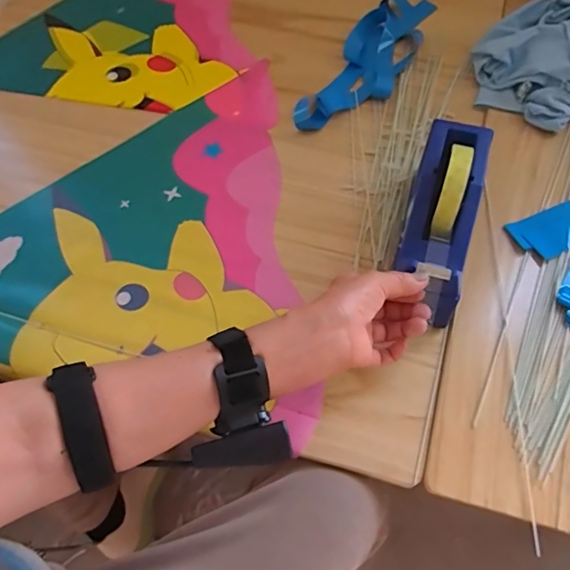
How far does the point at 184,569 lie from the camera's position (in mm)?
419

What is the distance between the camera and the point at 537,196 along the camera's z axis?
56.9 cm

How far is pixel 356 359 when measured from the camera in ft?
1.180

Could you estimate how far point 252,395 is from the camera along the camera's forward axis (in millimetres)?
333

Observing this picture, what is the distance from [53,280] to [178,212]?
0.163 meters

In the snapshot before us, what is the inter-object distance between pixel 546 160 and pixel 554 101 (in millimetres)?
77

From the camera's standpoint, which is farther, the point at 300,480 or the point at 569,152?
the point at 569,152

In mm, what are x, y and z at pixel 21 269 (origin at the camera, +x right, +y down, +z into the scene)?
(-307, -18, 574)

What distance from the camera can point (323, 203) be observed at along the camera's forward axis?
23.34 inches

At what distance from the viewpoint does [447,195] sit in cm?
46.0

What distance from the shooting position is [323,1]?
0.746 m

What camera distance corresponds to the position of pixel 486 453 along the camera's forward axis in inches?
17.41

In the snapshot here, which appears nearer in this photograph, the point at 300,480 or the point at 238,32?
the point at 300,480

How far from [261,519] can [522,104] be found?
592 millimetres

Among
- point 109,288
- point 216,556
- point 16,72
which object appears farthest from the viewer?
point 16,72

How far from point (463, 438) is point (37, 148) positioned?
0.627 metres

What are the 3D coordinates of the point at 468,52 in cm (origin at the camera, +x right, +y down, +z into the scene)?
(26.3, -33.2, 69.2)

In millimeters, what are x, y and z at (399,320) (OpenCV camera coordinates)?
(109, 33, 452)

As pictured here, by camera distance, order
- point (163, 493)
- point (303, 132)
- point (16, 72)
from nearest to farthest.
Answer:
point (303, 132) < point (16, 72) < point (163, 493)

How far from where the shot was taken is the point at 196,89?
0.696 metres

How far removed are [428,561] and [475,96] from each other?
0.759m

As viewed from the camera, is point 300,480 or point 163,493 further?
point 163,493

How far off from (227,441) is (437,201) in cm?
29.9
